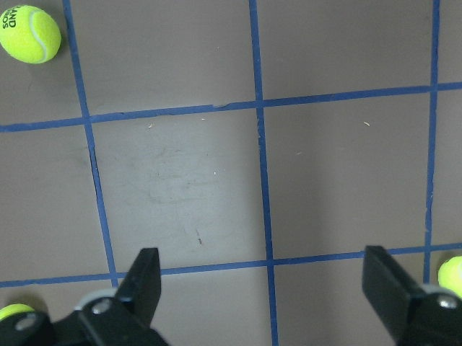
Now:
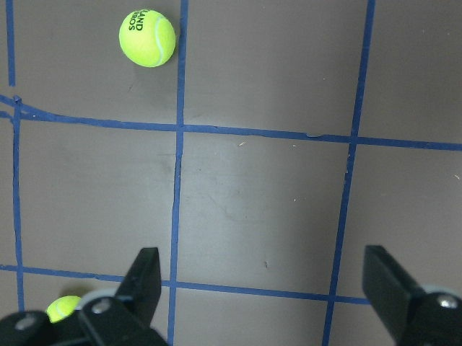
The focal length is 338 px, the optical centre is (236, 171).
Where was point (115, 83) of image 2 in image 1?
[13, 86]
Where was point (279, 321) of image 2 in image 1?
[224, 294]
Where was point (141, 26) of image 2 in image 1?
[14, 22]
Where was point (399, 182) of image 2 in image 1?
[312, 138]
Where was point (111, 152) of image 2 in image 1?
[24, 155]
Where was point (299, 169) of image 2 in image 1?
[213, 141]
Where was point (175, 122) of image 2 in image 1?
[80, 115]
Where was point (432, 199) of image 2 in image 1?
[347, 150]
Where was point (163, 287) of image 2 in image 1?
[104, 280]
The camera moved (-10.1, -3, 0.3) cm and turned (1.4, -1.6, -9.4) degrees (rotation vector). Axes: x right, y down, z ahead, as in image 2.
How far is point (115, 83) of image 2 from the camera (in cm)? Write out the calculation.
In image 1: (13, 86)
Lens distortion: small
Without the rotation = (13, 86) rotated by (-1.4, 1.6, 9.4) degrees = (43, 62)
Parallax in x = 43 - 115 = -72 px
Pixels from centre = 43 - 236 = -193 px
Depth = (focal length · move right - pixels from centre · move ahead) / parallax = (338 · (-10.1) - (-193) · 0.3) / (-72) = (-3413.8 - (-57.9)) / (-72) = -3355.9 / (-72) = 46.6 cm
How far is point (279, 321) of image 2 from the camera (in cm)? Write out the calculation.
In image 1: (224, 294)
Lens distortion: small
Without the rotation = (224, 294) rotated by (-1.4, 1.6, 9.4) degrees = (213, 300)
Parallax in x = 213 - 279 = -66 px
Pixels from centre = 213 - 236 = -23 px
Depth = (focal length · move right - pixels from centre · move ahead) / parallax = (338 · (-10.1) - (-23) · 0.3) / (-66) = (-3413.8 - (-6.9)) / (-66) = -3406.9 / (-66) = 51.6 cm
